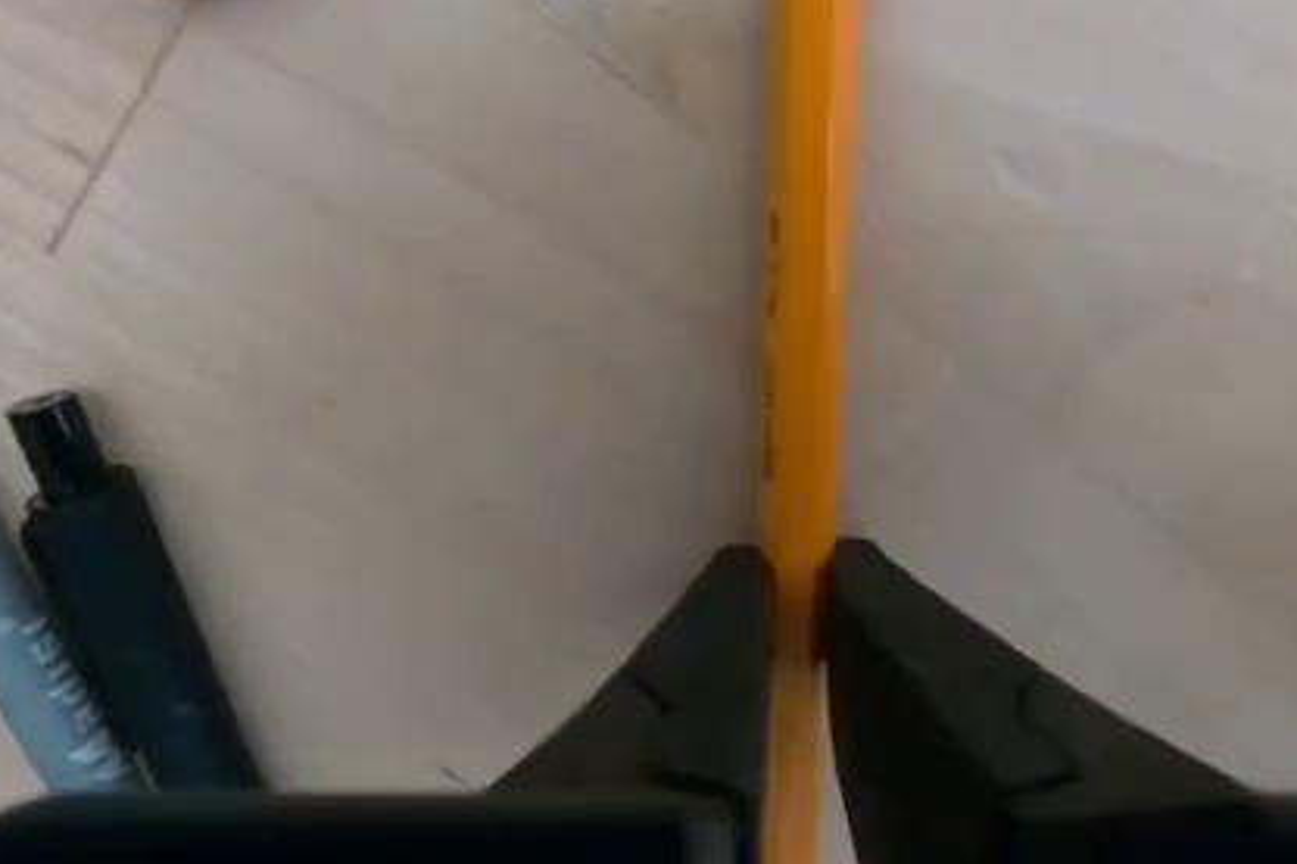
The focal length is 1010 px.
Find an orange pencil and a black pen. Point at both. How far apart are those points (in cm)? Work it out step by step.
Orange pencil: pixel (815, 51), depth ≈ 8.0 cm
Black pen: pixel (95, 544), depth ≈ 8.9 cm
Difference in the image plane ≈ 7.5 cm
Depth difference = 8.9 - 8.0 = 0.9 cm
Distance = √(difference in the image plane² + depth difference²) = √(7.5² + 0.9²) = 7.6 cm
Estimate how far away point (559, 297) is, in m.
0.087
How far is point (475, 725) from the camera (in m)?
0.101
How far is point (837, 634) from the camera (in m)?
0.091
